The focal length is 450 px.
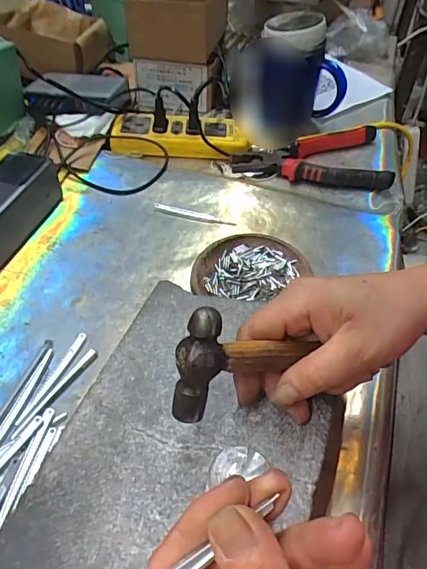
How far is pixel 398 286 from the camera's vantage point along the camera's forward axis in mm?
271

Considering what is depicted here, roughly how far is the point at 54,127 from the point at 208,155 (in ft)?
0.647

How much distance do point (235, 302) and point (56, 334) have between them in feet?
0.527

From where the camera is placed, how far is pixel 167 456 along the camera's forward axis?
269 millimetres

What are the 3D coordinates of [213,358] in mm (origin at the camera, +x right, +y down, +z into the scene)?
(0, 39, 239)

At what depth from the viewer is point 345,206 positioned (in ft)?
1.713

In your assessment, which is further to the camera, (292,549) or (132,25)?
(132,25)

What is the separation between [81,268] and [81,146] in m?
0.189

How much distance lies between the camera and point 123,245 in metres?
0.465

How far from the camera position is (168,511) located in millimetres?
249

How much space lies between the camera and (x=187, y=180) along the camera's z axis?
52.9 cm

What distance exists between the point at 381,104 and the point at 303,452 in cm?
62.1

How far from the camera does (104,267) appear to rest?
44.4 centimetres

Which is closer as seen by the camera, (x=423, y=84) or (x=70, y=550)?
(x=70, y=550)

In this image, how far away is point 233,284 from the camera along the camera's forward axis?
423mm

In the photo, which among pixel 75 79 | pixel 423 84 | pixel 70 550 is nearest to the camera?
pixel 70 550

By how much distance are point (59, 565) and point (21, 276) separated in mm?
272

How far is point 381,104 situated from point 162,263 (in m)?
0.490

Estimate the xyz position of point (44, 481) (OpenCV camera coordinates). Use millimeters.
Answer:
(-96, 112, 257)

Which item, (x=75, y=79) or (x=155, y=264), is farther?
(x=75, y=79)

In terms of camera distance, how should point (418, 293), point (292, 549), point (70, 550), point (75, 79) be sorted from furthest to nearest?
point (75, 79) → point (418, 293) → point (70, 550) → point (292, 549)

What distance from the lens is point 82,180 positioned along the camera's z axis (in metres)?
0.521

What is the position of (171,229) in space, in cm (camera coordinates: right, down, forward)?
(-4.5, -5.9, 48.2)
